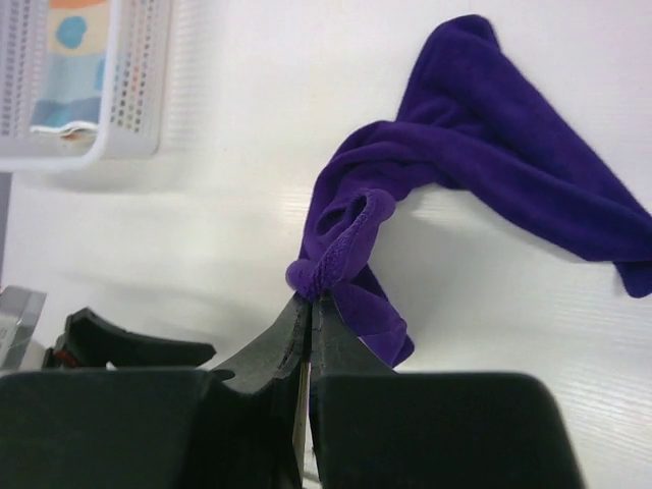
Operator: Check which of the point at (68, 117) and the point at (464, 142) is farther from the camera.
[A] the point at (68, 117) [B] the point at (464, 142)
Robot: A
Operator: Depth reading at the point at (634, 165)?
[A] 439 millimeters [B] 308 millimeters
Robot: B
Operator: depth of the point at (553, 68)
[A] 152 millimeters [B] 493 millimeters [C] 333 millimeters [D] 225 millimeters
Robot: C
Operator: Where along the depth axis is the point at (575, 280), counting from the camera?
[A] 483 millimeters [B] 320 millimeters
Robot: B
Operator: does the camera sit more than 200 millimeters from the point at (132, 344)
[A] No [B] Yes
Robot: B
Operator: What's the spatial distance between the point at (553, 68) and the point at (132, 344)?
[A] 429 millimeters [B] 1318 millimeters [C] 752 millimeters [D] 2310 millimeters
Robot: A
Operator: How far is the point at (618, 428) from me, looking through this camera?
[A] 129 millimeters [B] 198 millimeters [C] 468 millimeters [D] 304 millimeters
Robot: D
